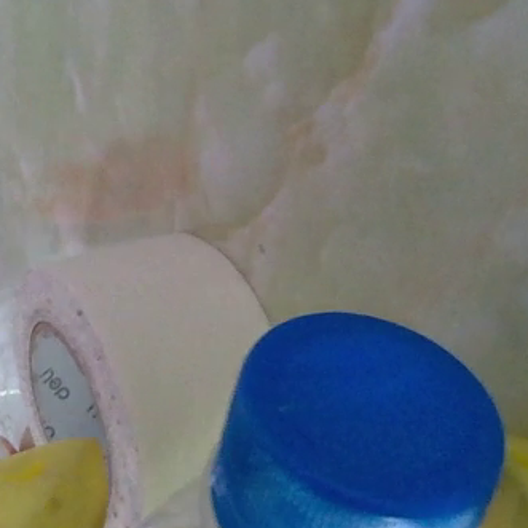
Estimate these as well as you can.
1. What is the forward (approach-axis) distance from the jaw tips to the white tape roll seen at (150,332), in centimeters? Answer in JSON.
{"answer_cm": 2.8}
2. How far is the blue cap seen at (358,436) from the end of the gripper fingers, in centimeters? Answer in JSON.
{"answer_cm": 2.9}
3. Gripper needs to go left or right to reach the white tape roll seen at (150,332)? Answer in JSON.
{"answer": "left"}
